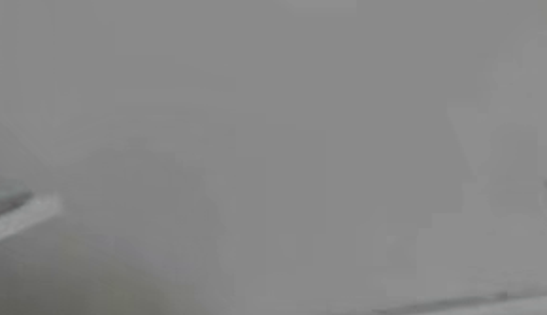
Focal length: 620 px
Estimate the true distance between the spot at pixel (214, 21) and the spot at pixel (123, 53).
4.4 in
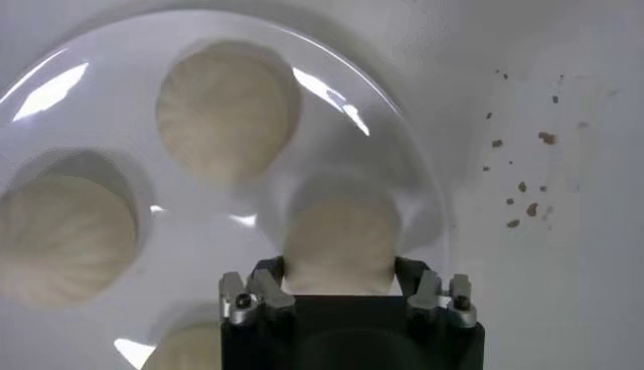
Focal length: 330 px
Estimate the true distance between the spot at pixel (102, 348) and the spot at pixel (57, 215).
4.0 in
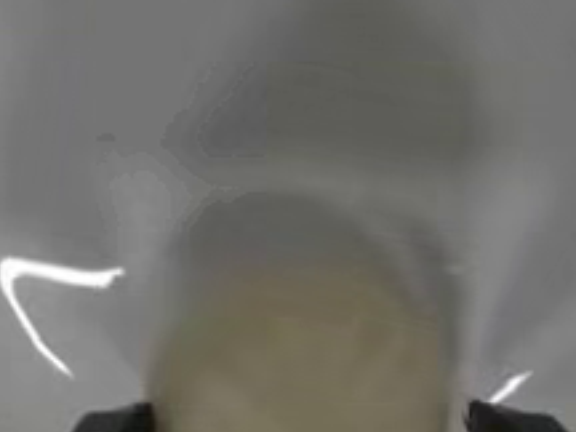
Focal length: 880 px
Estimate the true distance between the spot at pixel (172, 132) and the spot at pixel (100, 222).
1.3 in
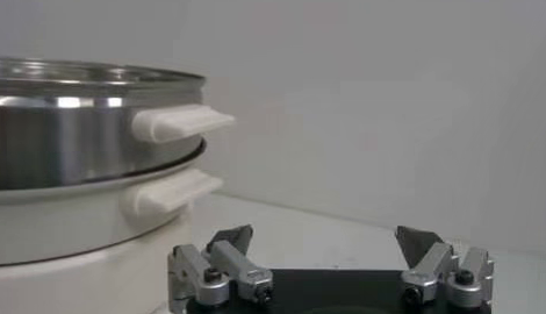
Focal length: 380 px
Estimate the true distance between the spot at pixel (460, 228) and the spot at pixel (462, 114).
6.8 in
